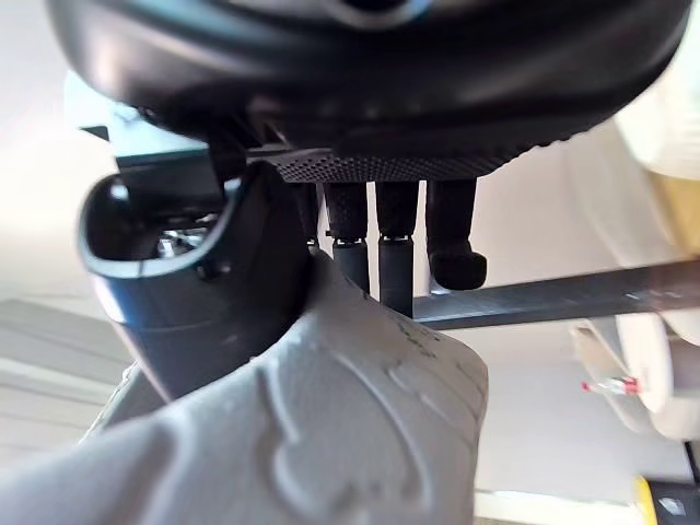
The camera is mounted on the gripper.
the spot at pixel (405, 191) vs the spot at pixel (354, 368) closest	the spot at pixel (354, 368)
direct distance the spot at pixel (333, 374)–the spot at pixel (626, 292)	24 cm
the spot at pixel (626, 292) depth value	22 cm
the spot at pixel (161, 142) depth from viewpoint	5 cm
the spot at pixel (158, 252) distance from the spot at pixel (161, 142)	2 cm
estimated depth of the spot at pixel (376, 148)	6 cm
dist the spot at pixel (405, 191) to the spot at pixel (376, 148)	6 cm
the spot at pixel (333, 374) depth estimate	6 cm
